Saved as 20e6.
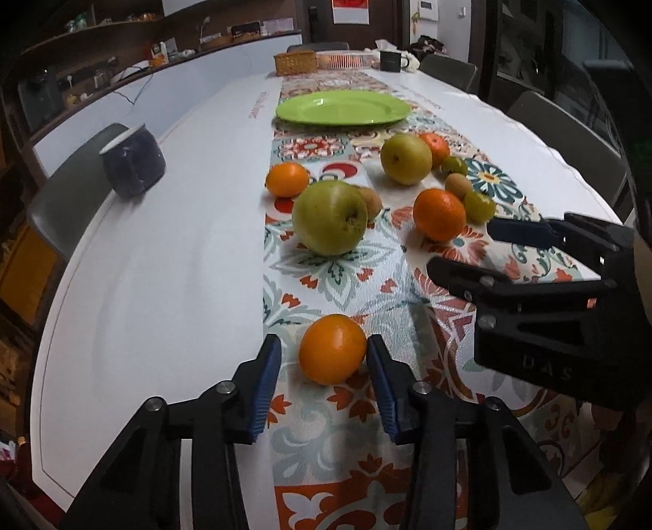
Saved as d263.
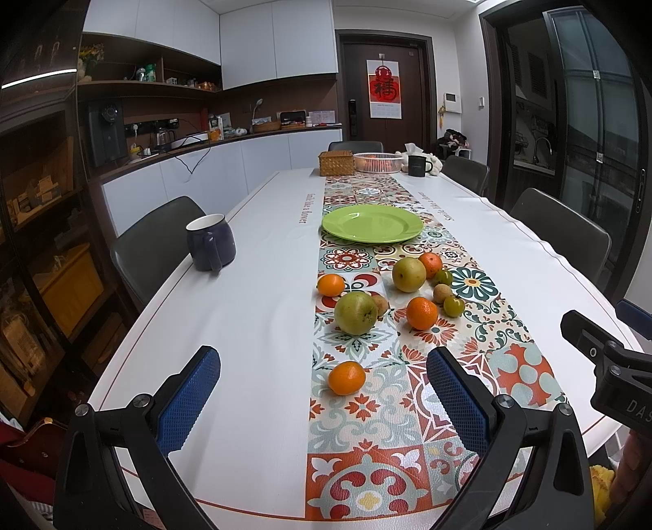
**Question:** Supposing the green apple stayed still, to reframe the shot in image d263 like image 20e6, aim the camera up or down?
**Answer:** down

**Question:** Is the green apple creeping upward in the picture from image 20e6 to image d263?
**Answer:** no

